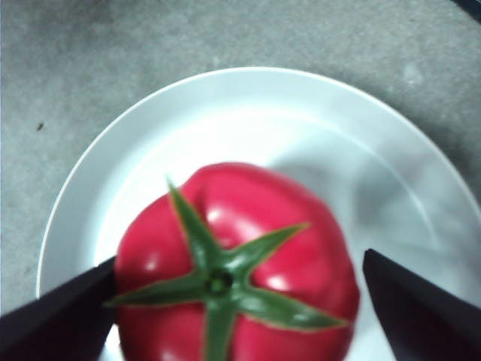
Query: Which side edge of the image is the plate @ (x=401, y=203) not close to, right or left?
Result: left
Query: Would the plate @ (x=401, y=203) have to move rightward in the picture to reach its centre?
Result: no
